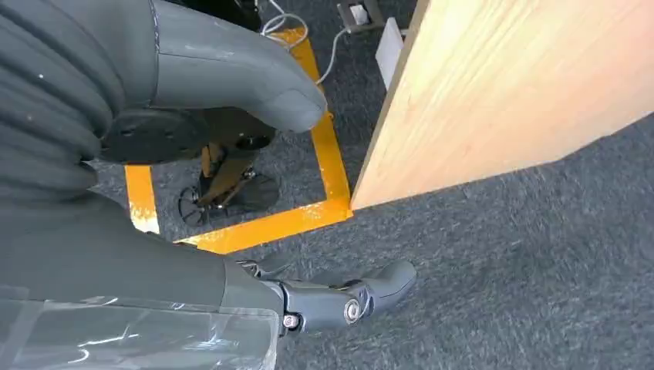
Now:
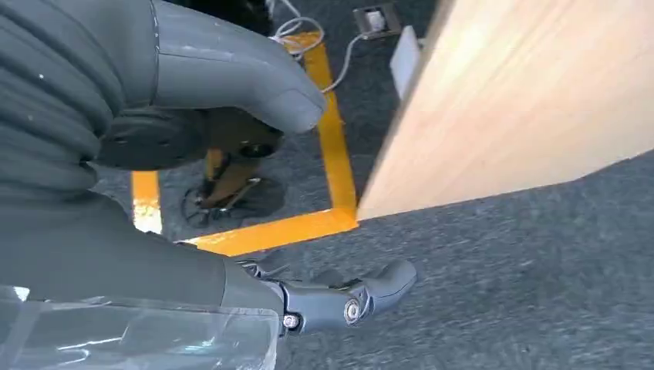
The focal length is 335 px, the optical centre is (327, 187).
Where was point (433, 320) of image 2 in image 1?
[431, 302]
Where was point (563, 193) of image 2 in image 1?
[547, 173]
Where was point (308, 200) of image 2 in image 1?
[302, 193]
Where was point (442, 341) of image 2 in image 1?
[440, 322]
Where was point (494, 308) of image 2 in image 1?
[488, 287]
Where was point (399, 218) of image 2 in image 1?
[392, 206]
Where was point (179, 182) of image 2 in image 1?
[174, 182]
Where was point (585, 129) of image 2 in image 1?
[564, 108]
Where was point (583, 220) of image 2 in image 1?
[567, 198]
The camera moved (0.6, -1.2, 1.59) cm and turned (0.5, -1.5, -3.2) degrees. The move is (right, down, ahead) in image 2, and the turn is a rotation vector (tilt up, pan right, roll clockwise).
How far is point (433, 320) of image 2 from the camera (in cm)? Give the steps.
Same point in image 1: (431, 302)
Lens distortion: small
Corrected for the turn = (431, 302) rotated by (-0.5, 1.5, 3.2) degrees = (434, 312)
Shift in y = 312 − 320 = -8 px, too small to triangulate
Depth ≈ 70.9 cm
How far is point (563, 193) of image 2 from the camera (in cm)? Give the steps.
Same point in image 1: (547, 173)
Lens distortion: small
Corrected for the turn = (547, 173) rotated by (-0.5, 1.5, 3.2) degrees = (560, 188)
Shift in y = 188 − 193 = -5 px, too small to triangulate
Depth ≈ 82.9 cm
